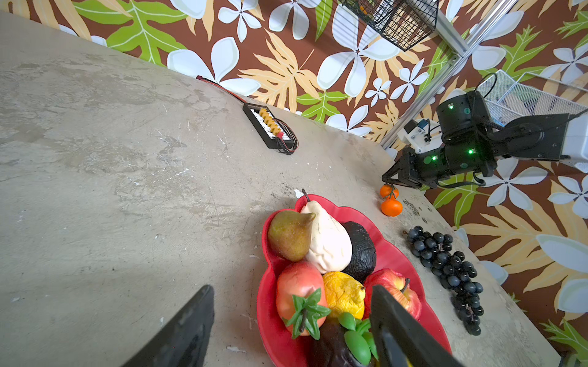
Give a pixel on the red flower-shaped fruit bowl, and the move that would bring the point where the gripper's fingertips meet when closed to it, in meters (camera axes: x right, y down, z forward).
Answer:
(270, 317), offset (-0.020, 0.065, 0.094)

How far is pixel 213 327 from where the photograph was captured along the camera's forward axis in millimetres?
192

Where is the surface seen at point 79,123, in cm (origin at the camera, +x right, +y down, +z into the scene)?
(-27.6, -7.0, 26.7)

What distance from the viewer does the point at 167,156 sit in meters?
0.298

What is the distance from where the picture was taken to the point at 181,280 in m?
0.205

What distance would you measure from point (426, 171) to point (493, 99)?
1.429ft

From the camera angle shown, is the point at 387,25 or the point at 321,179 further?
the point at 387,25

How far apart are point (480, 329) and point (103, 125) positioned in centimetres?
65.5

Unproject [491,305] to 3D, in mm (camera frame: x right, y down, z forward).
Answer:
(435, 254, 450)

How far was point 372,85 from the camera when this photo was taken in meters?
0.717

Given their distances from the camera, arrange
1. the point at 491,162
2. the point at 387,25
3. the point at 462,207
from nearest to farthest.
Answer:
the point at 491,162, the point at 387,25, the point at 462,207

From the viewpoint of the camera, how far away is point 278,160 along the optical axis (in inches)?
16.88

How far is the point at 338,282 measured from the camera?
235 mm

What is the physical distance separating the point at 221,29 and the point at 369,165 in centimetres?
52.5

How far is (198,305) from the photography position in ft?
0.258

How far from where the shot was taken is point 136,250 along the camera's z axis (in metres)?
0.203

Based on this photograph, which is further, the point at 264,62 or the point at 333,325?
the point at 264,62

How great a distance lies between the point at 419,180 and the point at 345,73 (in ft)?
1.308
